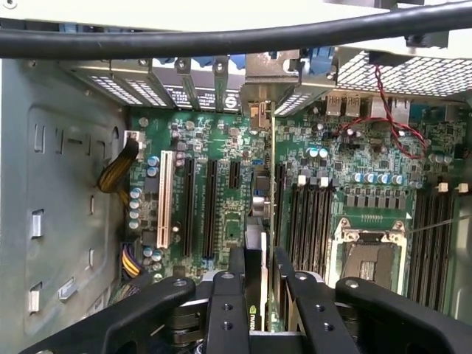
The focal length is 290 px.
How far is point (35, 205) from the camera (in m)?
0.141
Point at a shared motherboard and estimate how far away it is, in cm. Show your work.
Position in the image: (355, 195)
Edges: (130, 184), (452, 207)
Apparent span = √((452 − 130)² + (207 − 184)²) = 323 px
True span ≈ 31.1 cm
Depth = focal length × true span / apparent span = 290 × 31.1 / 323 = 27.9 cm
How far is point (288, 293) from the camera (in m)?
0.105
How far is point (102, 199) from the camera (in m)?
0.226
